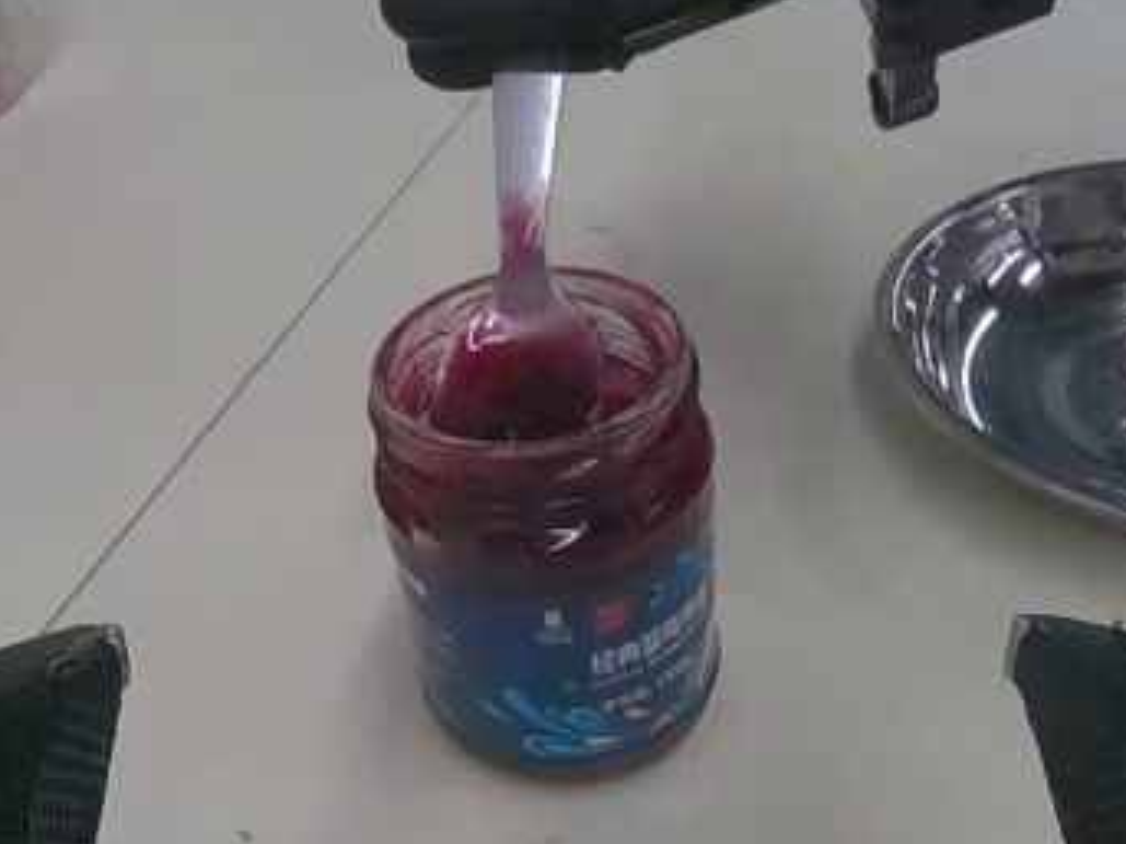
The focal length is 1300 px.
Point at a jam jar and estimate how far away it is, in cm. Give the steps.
Location: (556, 556)
Endpoints: (389, 536), (710, 511)
Span in pixels = √((710 − 389)² + (536 − 511)²) = 322 px
True span ≈ 5.5 cm
Depth = focal length × true span / span in pixels = 1300 × 5.5 / 322 = 22.2 cm
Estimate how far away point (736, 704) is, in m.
0.264
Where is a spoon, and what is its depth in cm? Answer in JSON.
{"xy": [520, 376], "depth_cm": 22.6}
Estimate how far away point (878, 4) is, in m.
0.195
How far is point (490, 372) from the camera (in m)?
0.226
